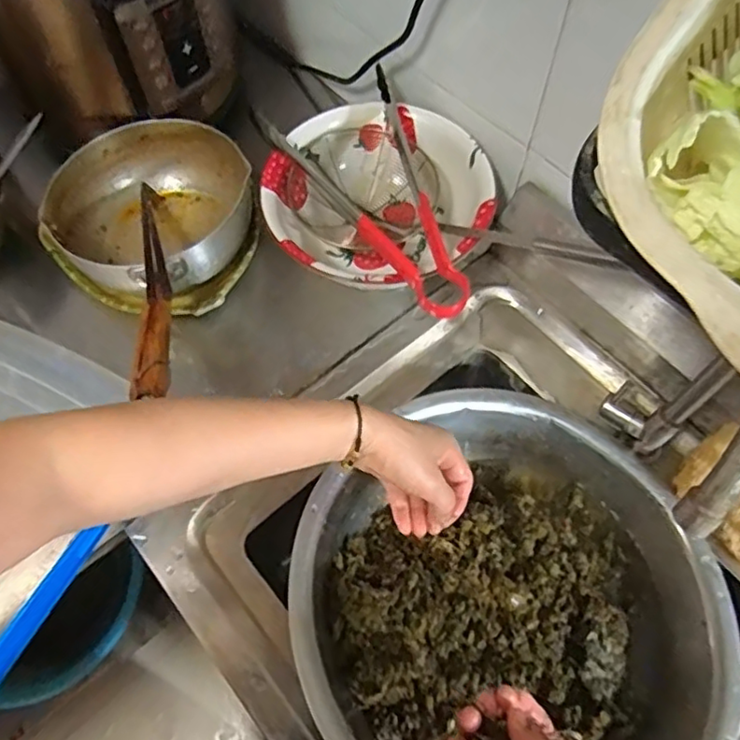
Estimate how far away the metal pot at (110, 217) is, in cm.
65.4
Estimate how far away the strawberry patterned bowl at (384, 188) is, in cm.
65.5
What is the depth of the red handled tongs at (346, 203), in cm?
59.5
